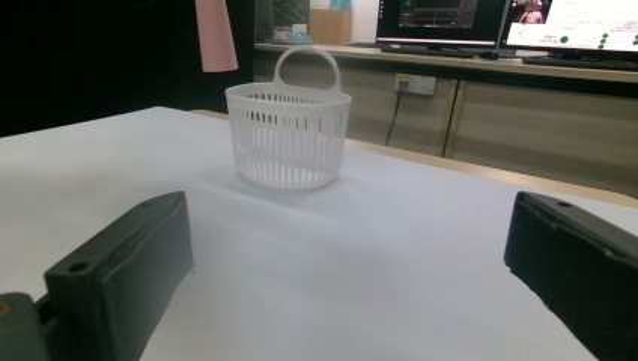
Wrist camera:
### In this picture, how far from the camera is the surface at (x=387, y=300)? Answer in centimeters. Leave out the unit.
21.4

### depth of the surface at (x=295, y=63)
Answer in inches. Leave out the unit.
64.8

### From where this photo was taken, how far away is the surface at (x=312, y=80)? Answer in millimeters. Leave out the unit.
1645

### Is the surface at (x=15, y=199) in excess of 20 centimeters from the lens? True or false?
True

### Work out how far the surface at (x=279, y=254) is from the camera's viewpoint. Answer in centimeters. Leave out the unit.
25.3

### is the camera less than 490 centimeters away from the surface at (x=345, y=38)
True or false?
True

